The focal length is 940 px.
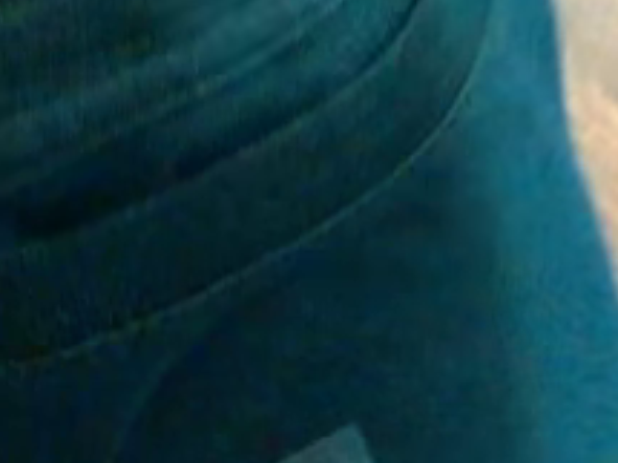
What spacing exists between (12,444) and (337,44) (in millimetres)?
88

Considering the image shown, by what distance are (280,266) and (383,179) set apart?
0.087 ft

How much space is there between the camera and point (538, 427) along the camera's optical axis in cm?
19.1

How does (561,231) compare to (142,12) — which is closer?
(142,12)

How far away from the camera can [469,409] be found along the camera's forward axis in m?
0.18

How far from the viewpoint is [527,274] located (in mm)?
190

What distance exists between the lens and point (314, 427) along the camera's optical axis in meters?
0.16

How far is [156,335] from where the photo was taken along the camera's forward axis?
0.483 ft

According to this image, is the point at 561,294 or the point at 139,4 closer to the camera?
the point at 139,4

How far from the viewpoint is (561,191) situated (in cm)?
19.9

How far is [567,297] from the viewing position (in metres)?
0.20

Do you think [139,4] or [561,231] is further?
[561,231]

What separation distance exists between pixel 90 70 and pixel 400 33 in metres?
0.06

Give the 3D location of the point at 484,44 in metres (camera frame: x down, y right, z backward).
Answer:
(-0.037, 0.034, -0.188)

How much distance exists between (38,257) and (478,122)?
91mm

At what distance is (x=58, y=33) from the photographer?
0.463ft

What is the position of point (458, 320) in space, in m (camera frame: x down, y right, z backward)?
(0.017, 0.027, -0.180)

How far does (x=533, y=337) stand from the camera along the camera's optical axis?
191 mm

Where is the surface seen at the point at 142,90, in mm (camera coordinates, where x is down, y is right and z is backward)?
(-23, -27, -148)

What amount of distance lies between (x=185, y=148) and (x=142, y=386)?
0.04 meters

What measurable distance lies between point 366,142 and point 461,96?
0.079 ft
